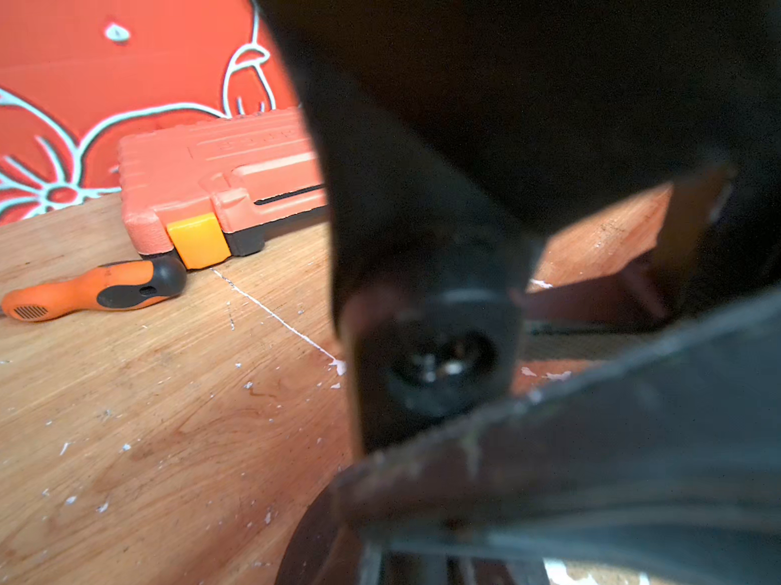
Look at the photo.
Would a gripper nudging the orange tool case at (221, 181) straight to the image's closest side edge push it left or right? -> left
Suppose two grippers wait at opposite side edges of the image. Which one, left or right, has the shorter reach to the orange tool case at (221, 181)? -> left
